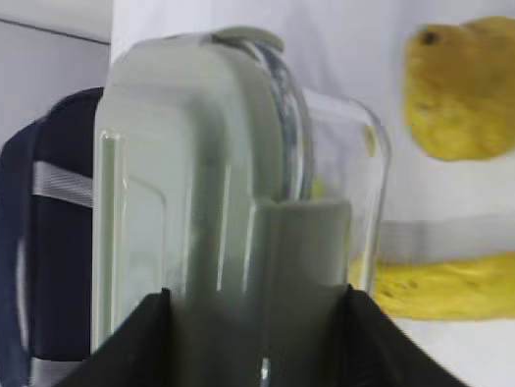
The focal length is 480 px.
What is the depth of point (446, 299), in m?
0.251
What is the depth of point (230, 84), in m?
0.098
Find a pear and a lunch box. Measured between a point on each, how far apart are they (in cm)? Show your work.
Pear: pixel (481, 88), depth ~ 21.6 cm
Lunch box: pixel (225, 246), depth ~ 9.8 cm
Difference in the image plane ~ 12.4 cm
Depth difference = 21.6 - 9.8 = 11.8 cm
Total distance = sqrt(difference in the image plane**2 + depth difference**2) = sqrt(12.4**2 + 11.8**2) = 17.1 cm
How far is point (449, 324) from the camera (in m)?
0.289
